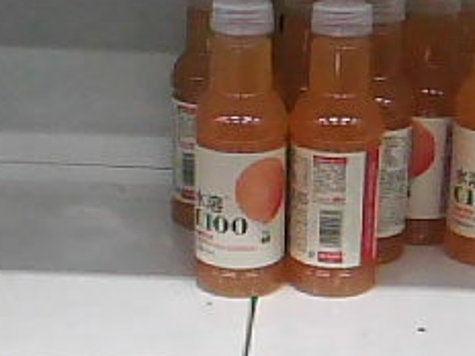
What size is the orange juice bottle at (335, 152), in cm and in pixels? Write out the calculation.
Actual size ≈ 19.6 cm
Opposite edges: (331, 295), (340, 1)
Size in the image = √((340 − 331)² + (295 − 1)²) = 294 px
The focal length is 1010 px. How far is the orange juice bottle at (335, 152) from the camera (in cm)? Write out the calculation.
Depth = focal length × actual size ÷ size in the image = 1010 × 19.6 ÷ 294 = 67.3 cm
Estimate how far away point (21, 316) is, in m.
0.659
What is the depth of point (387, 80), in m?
0.692
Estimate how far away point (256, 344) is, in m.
0.633
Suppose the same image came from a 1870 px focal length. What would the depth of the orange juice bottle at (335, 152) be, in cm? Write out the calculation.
Depth = focal length × actual size ÷ size in the image = 1870 × 19.6 ÷ 294 = 124.7 cm
